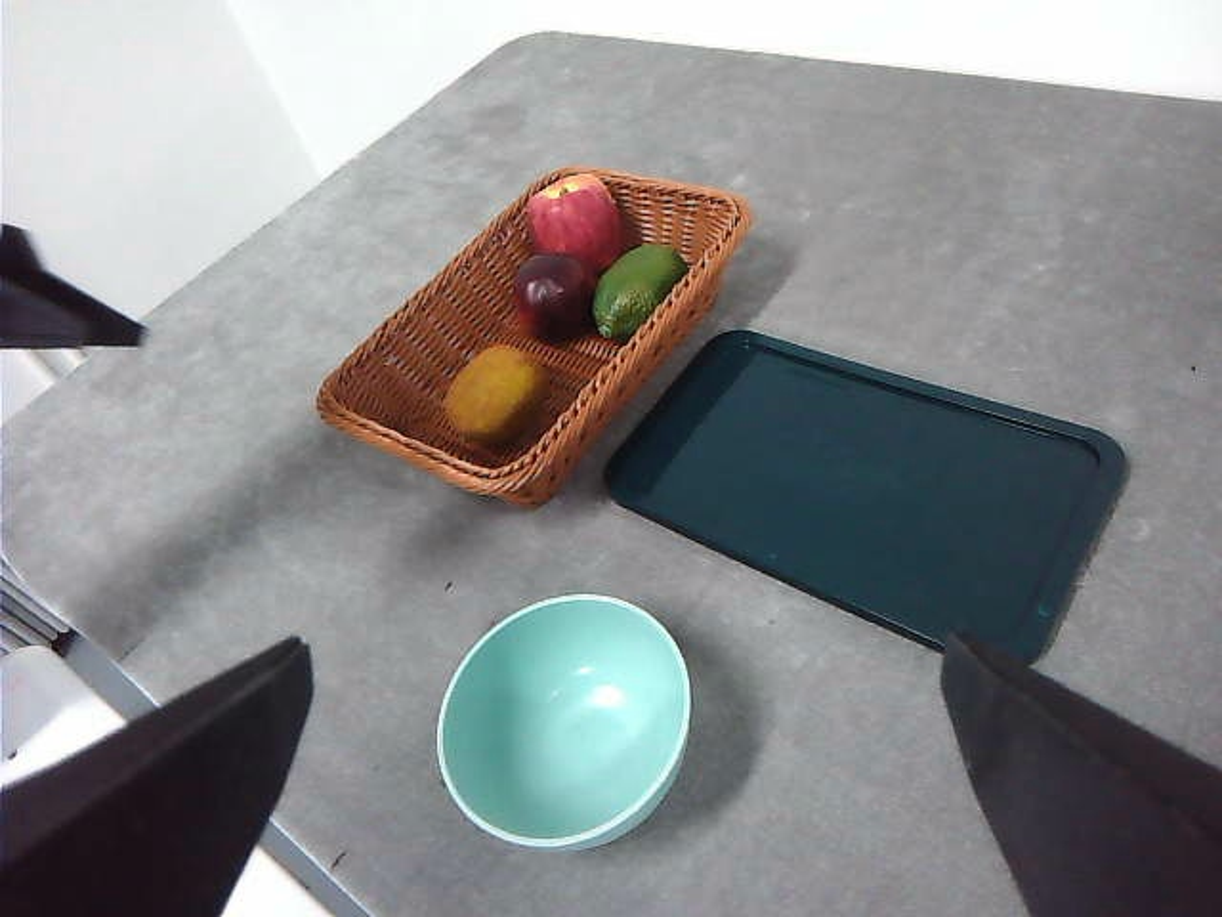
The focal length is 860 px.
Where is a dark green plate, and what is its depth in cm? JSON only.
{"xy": [936, 511], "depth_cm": 47.5}
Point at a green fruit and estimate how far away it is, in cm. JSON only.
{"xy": [638, 281], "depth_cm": 57.5}
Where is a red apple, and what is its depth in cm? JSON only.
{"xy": [569, 214], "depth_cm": 61.8}
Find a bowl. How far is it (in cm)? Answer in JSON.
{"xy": [566, 707], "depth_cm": 44.1}
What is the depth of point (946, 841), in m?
0.374
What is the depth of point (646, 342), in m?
0.530
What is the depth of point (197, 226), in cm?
135.6
